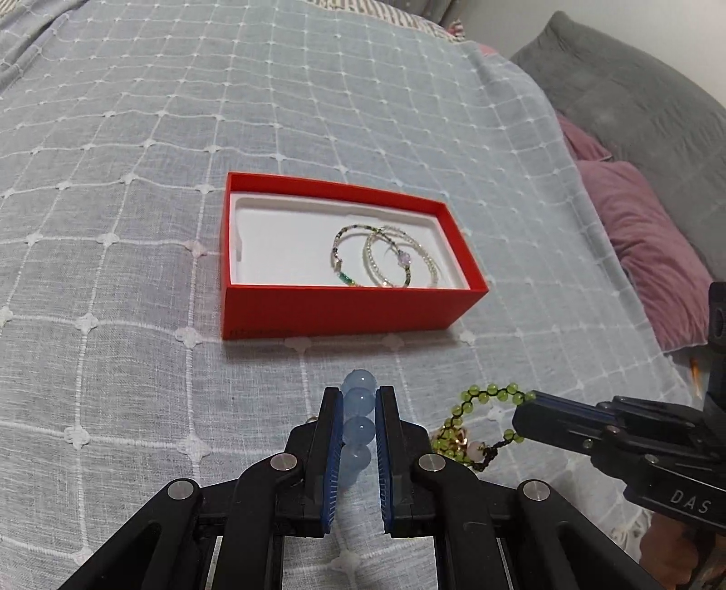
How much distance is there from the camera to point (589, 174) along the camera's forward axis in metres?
0.69

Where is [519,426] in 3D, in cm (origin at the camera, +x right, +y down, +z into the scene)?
(7.5, 5.8, 13.9)

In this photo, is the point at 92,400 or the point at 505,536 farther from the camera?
the point at 92,400

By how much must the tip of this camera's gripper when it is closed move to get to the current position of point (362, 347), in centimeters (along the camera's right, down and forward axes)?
(0.0, -0.4, 10.5)

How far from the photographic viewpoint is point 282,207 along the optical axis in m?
0.22

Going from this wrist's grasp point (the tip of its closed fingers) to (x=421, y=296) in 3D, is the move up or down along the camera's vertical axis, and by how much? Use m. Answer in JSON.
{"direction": "up", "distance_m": 0.040}

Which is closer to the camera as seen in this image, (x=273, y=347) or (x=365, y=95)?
(x=273, y=347)

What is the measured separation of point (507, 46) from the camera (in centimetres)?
127.9

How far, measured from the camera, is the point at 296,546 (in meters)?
0.14

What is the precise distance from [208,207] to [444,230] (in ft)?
0.66

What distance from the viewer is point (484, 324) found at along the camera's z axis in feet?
0.97

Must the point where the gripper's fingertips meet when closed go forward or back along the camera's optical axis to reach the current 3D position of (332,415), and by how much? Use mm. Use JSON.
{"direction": "back", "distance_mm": 29}

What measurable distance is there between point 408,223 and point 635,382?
1.336ft

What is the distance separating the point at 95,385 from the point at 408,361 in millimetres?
214

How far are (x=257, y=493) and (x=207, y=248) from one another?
0.667 feet

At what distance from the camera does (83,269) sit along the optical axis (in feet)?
0.56

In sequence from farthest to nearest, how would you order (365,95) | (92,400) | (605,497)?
(365,95), (605,497), (92,400)

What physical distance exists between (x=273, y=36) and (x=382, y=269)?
63.2cm

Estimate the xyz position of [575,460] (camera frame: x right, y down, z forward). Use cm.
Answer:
(20.2, 14.9, 24.3)

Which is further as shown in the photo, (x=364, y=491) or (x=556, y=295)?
(x=556, y=295)

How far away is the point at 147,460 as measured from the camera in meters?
0.13

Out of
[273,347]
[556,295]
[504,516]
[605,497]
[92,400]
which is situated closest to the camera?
[504,516]

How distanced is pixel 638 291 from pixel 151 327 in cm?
73.1

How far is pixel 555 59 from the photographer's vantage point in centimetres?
97.5

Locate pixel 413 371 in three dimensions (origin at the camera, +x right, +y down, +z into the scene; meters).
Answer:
(0.037, 0.049, 0.239)

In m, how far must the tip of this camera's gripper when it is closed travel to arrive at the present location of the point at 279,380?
0.09

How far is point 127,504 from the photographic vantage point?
11.5 cm
